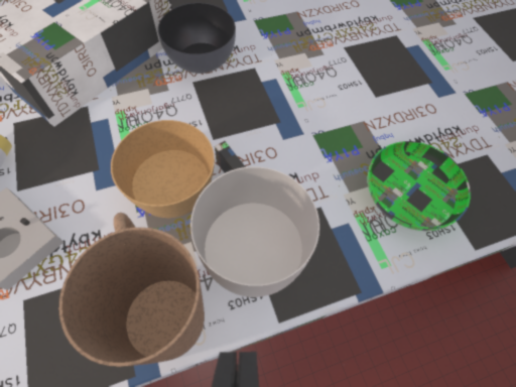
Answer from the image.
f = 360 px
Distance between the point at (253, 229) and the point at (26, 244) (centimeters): 24.7
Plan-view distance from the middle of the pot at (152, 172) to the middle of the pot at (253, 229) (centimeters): 13.3
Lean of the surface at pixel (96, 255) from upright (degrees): 3
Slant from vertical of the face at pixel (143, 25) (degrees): 0
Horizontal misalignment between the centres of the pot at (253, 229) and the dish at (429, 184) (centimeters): 21.6
